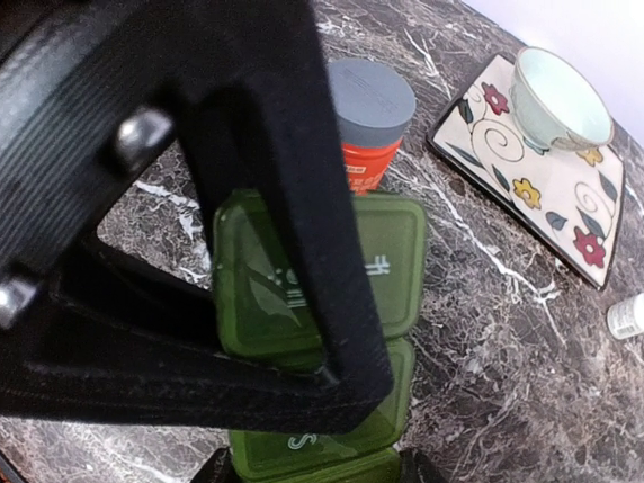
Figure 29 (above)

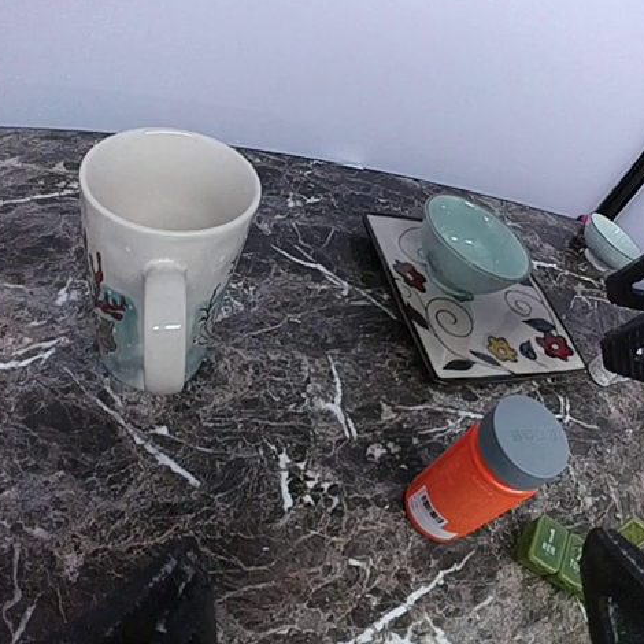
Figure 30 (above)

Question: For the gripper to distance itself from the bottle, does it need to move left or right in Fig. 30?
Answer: left

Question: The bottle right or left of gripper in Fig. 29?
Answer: right

